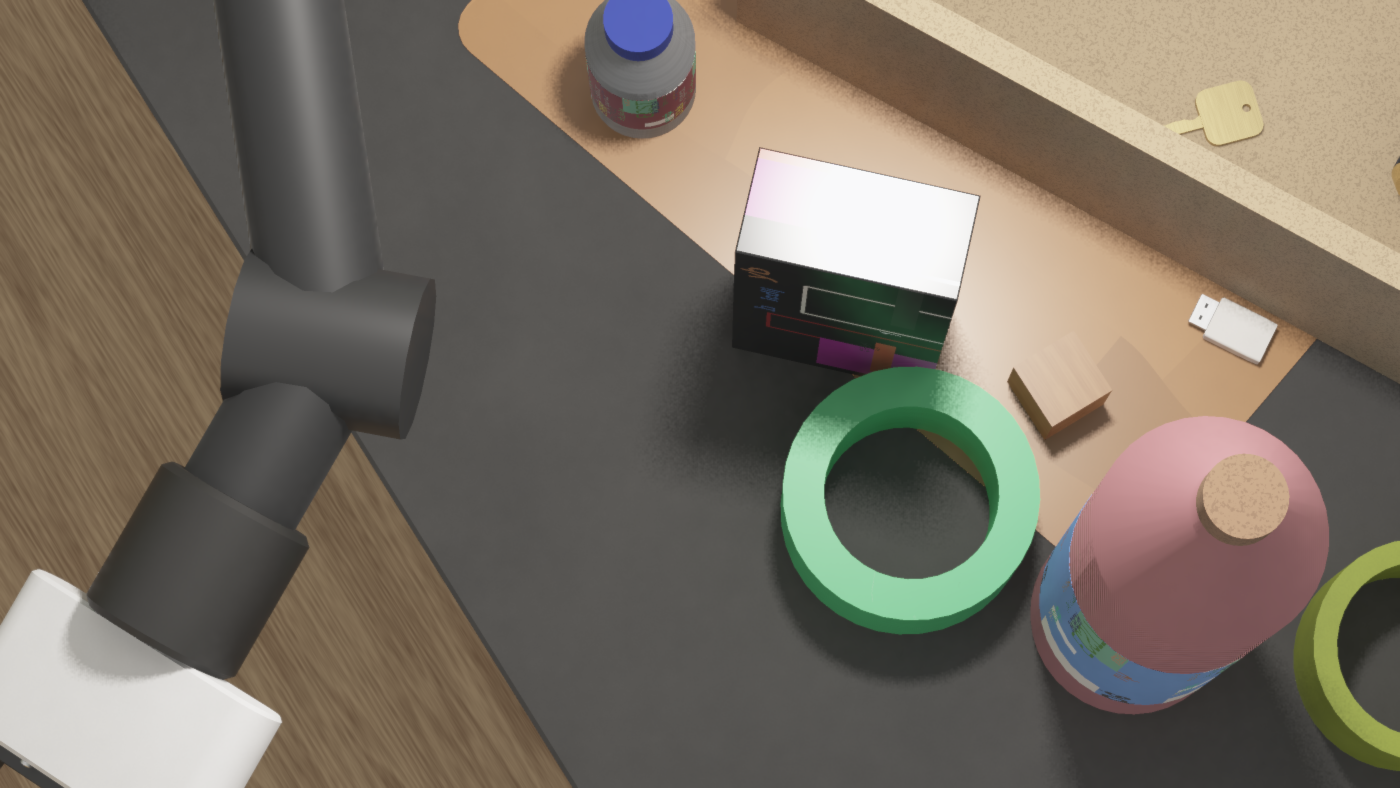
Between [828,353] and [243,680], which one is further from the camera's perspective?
[243,680]

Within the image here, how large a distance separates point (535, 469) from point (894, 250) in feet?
0.788

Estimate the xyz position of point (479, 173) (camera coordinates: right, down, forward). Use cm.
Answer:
(-10.1, -10.1, 143.1)

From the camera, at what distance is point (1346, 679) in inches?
54.42

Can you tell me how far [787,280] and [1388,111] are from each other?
0.335 meters

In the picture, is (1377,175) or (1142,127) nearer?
(1142,127)

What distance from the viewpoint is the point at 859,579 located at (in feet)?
4.406

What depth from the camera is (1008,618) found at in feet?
4.555

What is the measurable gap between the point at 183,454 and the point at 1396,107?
3.397 ft

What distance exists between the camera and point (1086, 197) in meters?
1.405

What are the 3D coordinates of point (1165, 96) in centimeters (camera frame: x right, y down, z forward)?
(21.4, -13.7, 143.3)

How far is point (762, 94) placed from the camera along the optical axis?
4.715ft

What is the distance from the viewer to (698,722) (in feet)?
4.526

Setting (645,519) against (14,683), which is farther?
(645,519)

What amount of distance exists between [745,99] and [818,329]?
0.149 metres

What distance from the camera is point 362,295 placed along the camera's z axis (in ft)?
3.902

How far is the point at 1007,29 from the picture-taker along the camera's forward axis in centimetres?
144.0
